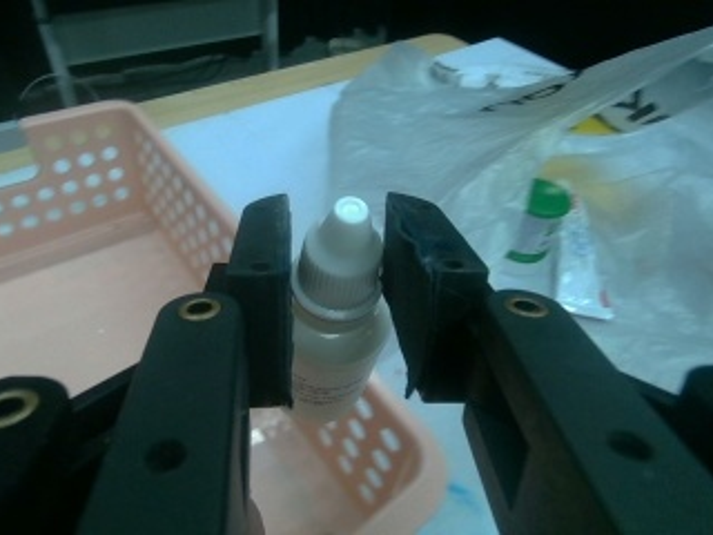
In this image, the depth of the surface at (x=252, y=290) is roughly 8.0 centimetres.
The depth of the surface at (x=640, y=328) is 31.6 centimetres.
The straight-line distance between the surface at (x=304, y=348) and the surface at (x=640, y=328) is 27.9 centimetres.
